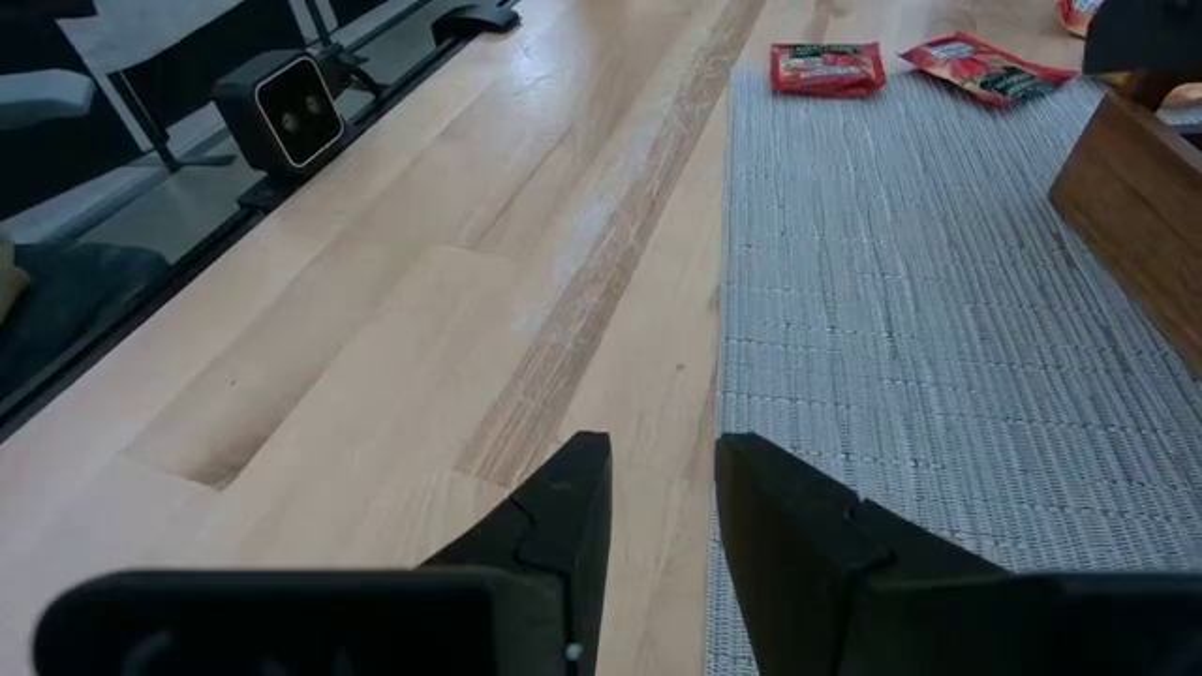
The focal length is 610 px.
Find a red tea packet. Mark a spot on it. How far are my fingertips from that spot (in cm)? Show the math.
Where the fingertips would meet: pixel (663, 445), depth ≈ 10.9 cm
Red tea packet: pixel (836, 72), depth ≈ 35.4 cm
Forward = object depth - fingertip depth = 35.4 - 10.9 = 24.5 cm
Right of the fingertips ≈ 12.5 cm
Down from the fingertips ≈ -17.6 cm
Distance = sqrt(forward^2 + right^2 + down^2) = sqrt(24.5^2 + 12.5^2 + (-17.6)^2) = 32.7 cm
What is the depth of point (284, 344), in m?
0.24
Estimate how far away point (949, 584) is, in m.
0.05
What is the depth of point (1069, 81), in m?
0.35
